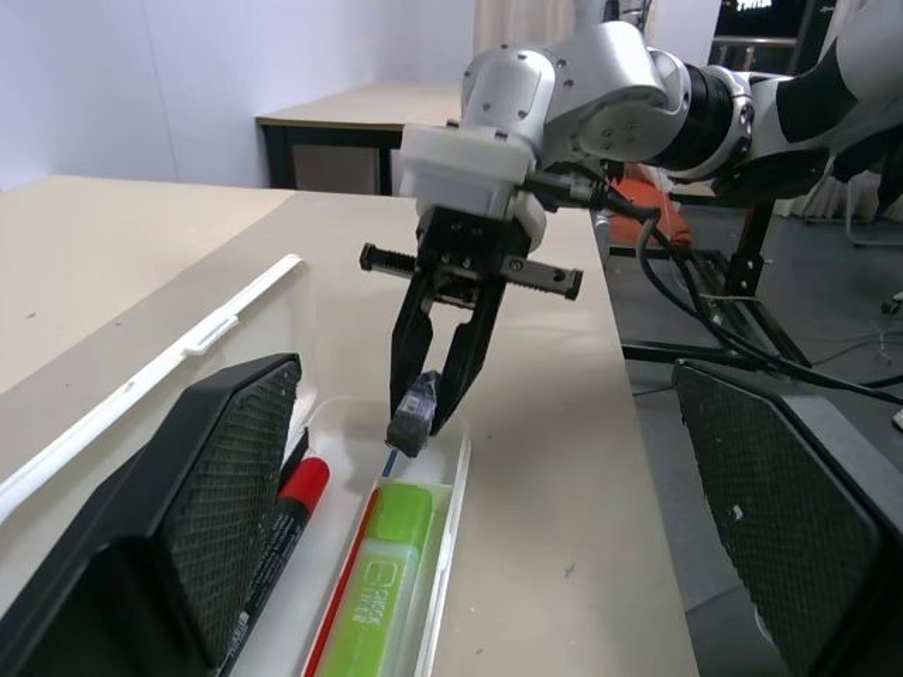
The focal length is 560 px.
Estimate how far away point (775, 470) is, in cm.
7.2
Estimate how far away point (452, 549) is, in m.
0.238
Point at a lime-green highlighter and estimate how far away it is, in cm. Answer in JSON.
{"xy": [364, 638], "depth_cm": 19.6}
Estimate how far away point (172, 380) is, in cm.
18.9
